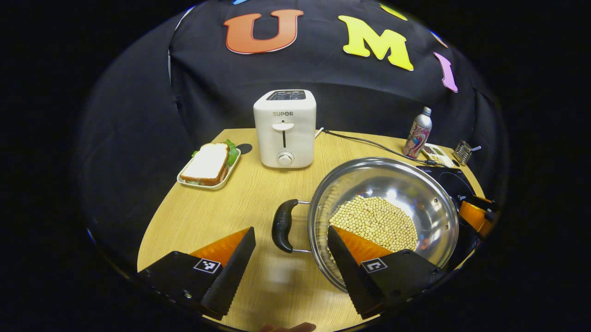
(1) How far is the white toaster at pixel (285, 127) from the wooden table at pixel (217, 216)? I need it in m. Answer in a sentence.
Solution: The segment joining the white toaster at pixel (285, 127) and the wooden table at pixel (217, 216) has a length of 0.213 m.
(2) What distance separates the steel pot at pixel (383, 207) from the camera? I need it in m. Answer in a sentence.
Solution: The steel pot at pixel (383, 207) appears at a camera distance of 0.227 m.
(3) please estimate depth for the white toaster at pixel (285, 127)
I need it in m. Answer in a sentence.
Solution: Measured from the camera, the white toaster at pixel (285, 127) is 0.239 m away.
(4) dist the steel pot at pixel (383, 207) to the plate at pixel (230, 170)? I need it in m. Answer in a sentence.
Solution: The vector from the steel pot at pixel (383, 207) to the plate at pixel (230, 170) has a length of 0.310 m.
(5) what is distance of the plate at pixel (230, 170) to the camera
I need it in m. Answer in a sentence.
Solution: The plate at pixel (230, 170) lies at roughly 0.285 m from the camera.
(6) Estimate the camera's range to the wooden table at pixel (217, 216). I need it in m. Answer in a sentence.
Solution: The z-distance from the camera to the wooden table at pixel (217, 216) is 0.221 m.
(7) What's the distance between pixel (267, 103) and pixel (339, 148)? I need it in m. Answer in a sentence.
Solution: The direct distance between pixel (267, 103) and pixel (339, 148) works out to 0.239 m.
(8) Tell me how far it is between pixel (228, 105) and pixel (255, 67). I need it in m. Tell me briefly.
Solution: distance from pixel (228, 105) to pixel (255, 67) is roughly 0.199 m
